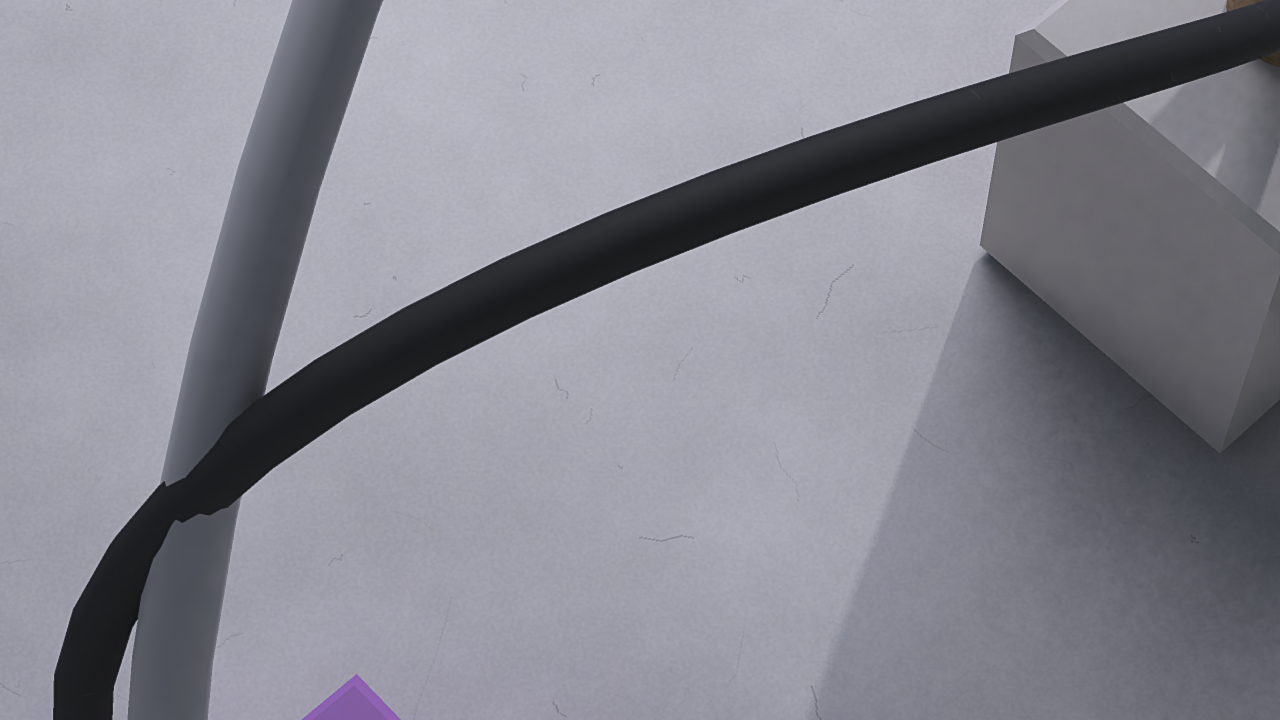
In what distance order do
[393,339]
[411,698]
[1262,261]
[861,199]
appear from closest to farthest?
1. [393,339]
2. [1262,261]
3. [411,698]
4. [861,199]

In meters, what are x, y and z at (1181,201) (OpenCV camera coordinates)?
(0.087, -0.026, 0.513)

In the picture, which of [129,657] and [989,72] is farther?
[989,72]

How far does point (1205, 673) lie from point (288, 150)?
0.23m

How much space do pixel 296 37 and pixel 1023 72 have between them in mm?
96

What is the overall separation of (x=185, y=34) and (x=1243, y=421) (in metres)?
0.21

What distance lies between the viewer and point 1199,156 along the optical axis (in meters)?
0.51

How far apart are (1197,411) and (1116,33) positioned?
0.244 feet

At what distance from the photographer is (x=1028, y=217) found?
1.827 feet

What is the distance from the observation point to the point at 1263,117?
51.0 cm

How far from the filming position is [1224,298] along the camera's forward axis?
0.52m

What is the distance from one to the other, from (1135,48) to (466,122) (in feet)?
0.64

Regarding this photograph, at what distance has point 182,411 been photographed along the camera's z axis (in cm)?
38.8

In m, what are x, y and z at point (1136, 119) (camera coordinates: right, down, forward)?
(0.080, -0.039, 0.511)

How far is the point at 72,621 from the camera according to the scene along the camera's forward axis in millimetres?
406

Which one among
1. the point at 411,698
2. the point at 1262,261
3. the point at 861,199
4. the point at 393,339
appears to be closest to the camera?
the point at 393,339

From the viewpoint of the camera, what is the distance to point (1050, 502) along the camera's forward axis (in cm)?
55.5

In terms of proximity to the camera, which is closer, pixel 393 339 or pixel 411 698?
pixel 393 339

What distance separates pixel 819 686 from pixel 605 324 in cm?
8.0

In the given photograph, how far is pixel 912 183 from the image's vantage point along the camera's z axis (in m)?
0.59

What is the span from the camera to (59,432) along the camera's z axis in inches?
22.16

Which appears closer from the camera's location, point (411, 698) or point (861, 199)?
point (411, 698)

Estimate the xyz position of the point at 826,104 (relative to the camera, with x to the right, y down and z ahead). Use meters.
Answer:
(0.035, -0.048, 0.596)
